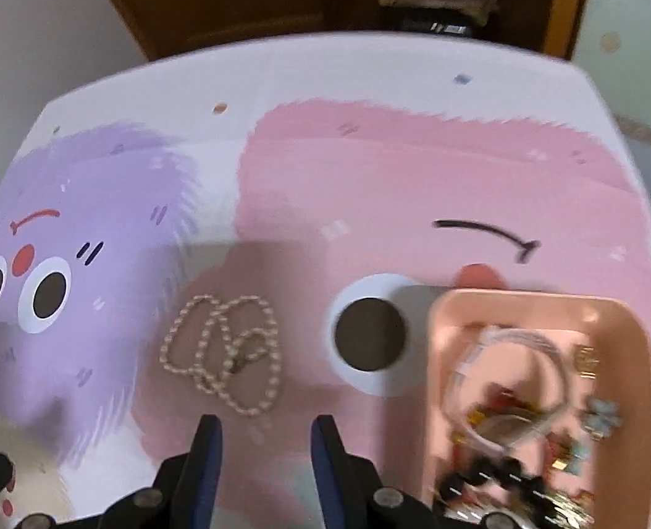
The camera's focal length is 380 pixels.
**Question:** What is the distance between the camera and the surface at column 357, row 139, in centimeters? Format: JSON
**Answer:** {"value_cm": 26.8}

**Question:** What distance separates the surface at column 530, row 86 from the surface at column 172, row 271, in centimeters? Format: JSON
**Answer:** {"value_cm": 34.7}

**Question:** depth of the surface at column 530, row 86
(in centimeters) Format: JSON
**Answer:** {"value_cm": 28.7}

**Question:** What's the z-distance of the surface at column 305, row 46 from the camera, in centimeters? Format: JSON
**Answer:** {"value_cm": 33.6}

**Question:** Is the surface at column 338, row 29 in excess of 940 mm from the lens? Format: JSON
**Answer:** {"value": true}

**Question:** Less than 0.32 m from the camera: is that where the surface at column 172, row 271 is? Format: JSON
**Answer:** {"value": true}

